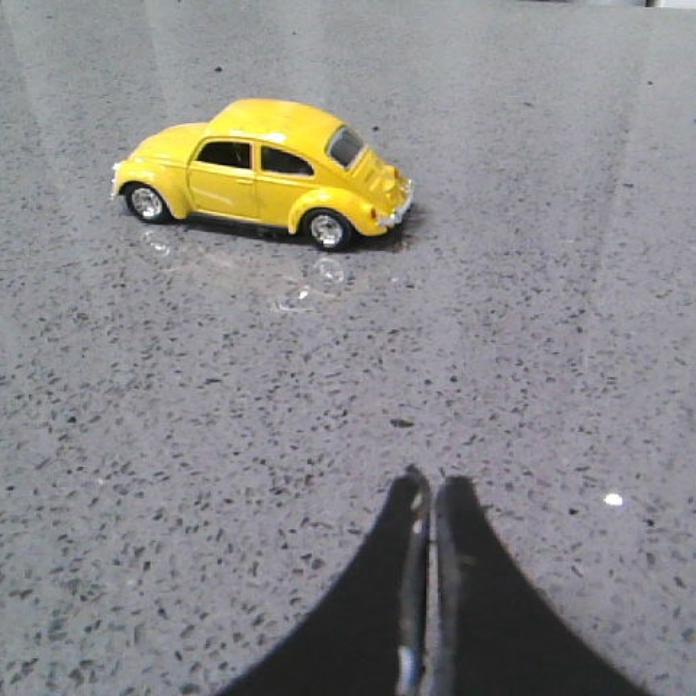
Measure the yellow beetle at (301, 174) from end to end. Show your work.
Real size ≈ 10.3 cm
Edge pixels: (135, 149), (412, 191)
Size in pixels = √((412 - 135)² + (191 - 149)²) = 280 px
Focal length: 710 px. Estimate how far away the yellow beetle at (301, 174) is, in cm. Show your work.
Distance from the camera = focal length × real size / size in pixels = 710 × 10.3 / 280 = 26.1 cm
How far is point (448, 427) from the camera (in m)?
0.19
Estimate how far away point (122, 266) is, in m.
0.25
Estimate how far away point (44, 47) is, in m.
0.43
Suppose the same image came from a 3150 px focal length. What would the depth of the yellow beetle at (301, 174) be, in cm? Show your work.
Distance from the camera = focal length × real size / size in pixels = 3150 × 10.3 / 280 = 115.9 cm
